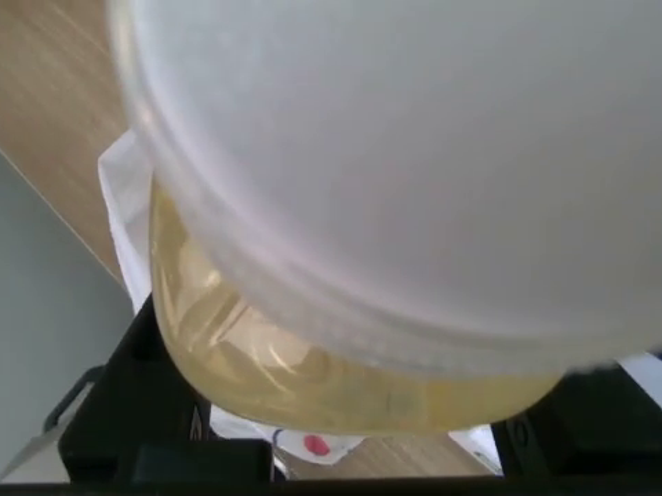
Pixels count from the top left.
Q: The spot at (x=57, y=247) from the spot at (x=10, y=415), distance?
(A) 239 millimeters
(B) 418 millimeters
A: B
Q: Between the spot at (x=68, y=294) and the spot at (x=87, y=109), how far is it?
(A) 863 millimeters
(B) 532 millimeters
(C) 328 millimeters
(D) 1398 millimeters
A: A
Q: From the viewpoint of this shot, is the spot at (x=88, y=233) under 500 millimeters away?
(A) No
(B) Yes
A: B
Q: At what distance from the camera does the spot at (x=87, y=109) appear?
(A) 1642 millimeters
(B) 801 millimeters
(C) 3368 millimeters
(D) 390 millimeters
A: D
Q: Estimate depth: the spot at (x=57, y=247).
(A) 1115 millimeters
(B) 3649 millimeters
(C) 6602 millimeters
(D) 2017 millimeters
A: A
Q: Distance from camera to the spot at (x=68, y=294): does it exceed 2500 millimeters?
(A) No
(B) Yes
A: A
